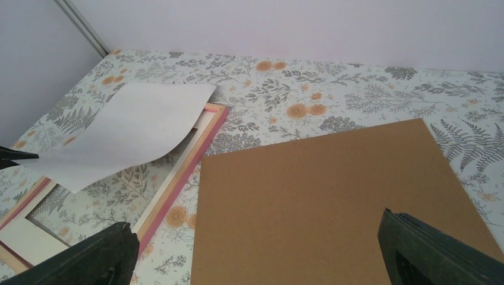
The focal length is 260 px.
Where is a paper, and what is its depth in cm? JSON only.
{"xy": [145, 120], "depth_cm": 62.1}
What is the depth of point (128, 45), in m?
0.85
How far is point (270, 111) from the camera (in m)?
0.54
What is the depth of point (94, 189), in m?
0.53
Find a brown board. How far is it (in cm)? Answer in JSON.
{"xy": [296, 196], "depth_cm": 41.0}
